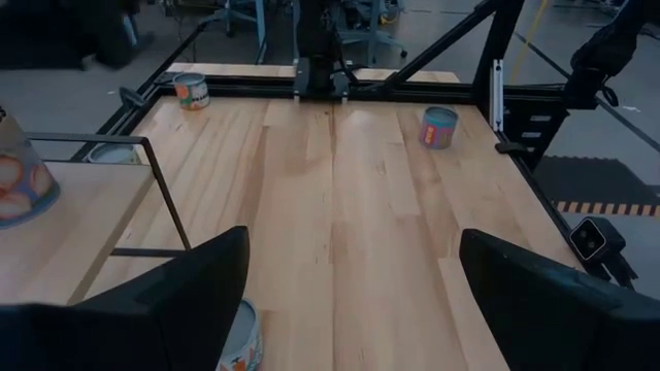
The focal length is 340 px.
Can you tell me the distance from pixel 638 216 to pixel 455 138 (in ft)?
6.784

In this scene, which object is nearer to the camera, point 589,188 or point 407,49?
point 589,188

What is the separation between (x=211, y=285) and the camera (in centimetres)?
7.8

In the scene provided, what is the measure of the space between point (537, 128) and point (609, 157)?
2142mm

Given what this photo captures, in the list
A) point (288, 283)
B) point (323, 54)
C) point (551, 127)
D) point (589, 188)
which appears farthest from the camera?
point (589, 188)

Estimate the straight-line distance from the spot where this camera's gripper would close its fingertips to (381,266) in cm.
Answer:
33.6

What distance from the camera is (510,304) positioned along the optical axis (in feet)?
0.274

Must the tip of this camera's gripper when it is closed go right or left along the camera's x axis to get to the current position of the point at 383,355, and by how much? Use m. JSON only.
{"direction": "right", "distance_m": 0.043}

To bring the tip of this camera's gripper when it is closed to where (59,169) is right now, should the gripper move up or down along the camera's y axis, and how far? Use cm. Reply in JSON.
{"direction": "up", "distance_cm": 3.8}

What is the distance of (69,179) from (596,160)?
114.33 inches

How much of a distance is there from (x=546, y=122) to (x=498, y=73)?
0.685 ft

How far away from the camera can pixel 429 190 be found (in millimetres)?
546

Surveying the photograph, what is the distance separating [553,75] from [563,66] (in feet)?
0.522

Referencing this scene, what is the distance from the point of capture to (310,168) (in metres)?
0.573

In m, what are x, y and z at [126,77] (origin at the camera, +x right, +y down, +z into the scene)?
(-1.764, -0.952, 2.837)

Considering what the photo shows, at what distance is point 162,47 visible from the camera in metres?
3.383

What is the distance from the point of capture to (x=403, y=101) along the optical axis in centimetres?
77.3

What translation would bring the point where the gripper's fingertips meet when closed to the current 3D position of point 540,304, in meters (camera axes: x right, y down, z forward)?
(0.037, 0.007, -0.036)

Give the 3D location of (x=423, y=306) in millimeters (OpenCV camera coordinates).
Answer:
(107, 139, 392)

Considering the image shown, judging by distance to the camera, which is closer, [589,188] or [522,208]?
[522,208]

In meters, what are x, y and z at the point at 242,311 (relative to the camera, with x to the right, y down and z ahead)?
(-0.086, 0.119, 0.321)

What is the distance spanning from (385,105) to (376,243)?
1.322 feet

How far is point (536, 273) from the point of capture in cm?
7.5

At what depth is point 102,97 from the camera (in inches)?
100.20

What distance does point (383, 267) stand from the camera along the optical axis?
43.0 centimetres

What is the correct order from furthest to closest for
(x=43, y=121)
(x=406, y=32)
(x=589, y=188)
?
(x=406, y=32), (x=43, y=121), (x=589, y=188)
